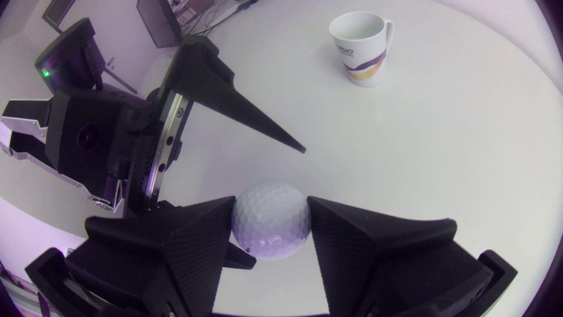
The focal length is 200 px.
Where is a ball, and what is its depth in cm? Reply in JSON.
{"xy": [270, 219], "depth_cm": 10.3}
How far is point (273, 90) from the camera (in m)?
0.384
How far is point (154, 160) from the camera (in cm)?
11.7
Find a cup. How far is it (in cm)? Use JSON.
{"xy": [363, 48], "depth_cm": 21.6}
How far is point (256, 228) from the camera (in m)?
0.103
